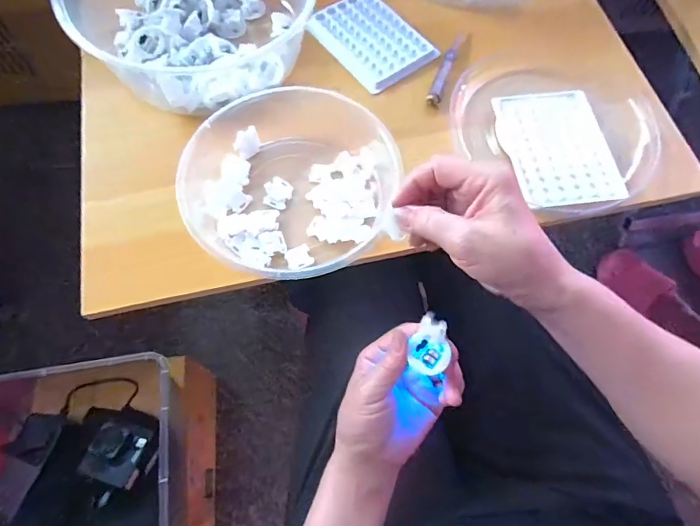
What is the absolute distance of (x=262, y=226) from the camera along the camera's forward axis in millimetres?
399

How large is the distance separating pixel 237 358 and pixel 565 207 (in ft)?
2.27

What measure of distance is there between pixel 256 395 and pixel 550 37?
0.77m

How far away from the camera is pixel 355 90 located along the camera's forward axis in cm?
46.5

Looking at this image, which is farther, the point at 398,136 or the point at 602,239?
the point at 602,239

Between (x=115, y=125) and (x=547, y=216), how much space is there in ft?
1.40

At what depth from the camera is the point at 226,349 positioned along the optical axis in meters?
0.90

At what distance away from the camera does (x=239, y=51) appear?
468 millimetres

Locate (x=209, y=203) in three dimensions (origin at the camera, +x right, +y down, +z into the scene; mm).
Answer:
(-128, -54, 402)

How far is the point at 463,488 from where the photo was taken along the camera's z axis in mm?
412

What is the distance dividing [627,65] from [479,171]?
0.33 meters

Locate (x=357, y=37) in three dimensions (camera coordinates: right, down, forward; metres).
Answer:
(0.008, -0.249, 0.491)

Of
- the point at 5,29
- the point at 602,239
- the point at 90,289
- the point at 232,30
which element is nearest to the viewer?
the point at 90,289

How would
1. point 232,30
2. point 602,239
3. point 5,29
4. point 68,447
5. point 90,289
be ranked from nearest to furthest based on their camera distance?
point 90,289, point 232,30, point 68,447, point 5,29, point 602,239

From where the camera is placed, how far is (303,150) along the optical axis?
43.9 cm

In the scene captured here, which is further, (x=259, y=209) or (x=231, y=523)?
(x=231, y=523)

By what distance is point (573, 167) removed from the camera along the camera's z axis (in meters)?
0.42

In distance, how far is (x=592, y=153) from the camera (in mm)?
428

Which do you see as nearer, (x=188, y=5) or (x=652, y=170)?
(x=652, y=170)

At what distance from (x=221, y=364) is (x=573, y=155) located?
2.401ft

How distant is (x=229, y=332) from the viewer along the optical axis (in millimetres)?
905

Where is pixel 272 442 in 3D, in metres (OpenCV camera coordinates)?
(-0.150, 0.347, 0.855)

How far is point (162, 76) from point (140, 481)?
1.690 ft
